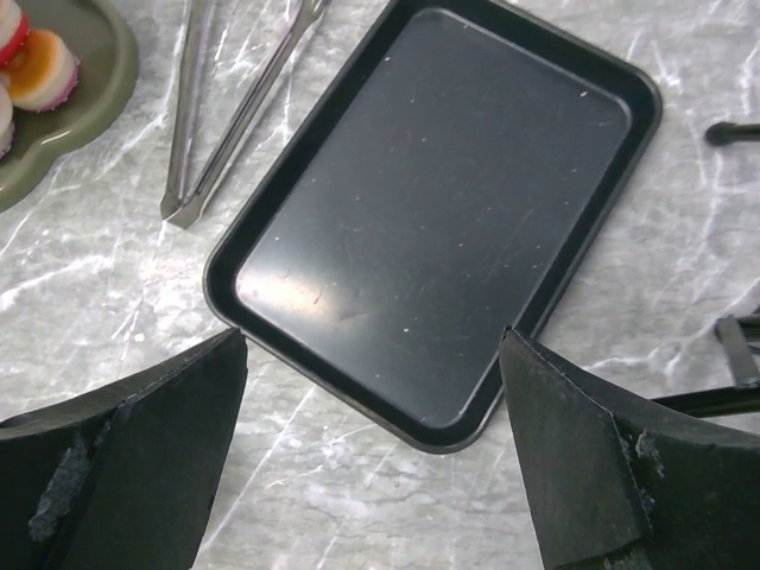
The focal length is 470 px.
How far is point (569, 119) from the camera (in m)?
0.389
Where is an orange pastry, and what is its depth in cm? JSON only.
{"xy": [40, 76], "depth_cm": 37.5}
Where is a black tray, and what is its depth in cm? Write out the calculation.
Position in the image: (425, 219)
Endpoints: (302, 127), (567, 281)
Size in pixels = √((567 − 302)² + (281 − 127)²) = 306 px
True size ≈ 23.7 cm
Distance = focal length × true size / size in pixels = 470 × 23.7 / 306 = 36.4 cm
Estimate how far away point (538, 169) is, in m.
0.382
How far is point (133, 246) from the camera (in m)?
0.387
